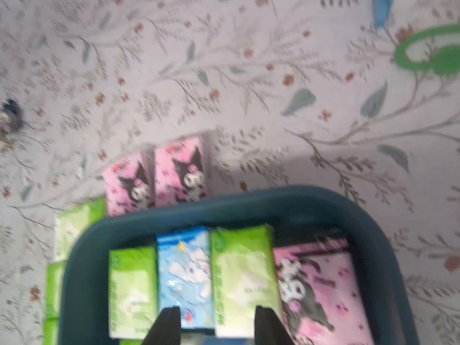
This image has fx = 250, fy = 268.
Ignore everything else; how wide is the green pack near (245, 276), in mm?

The breadth of the green pack near (245, 276) is about 49 millimetres.

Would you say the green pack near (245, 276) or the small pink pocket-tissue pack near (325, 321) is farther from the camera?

For the green pack near (245, 276) versus the small pink pocket-tissue pack near (325, 321), the deeper object is the green pack.

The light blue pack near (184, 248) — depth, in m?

The distance between the lens and the light blue pack near (184, 248) is 0.209 metres.

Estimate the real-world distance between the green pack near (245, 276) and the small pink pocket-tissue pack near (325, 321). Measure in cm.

A string stretched from the green pack near (245, 276) to the small pink pocket-tissue pack near (325, 321) would measure 5.8 centimetres.

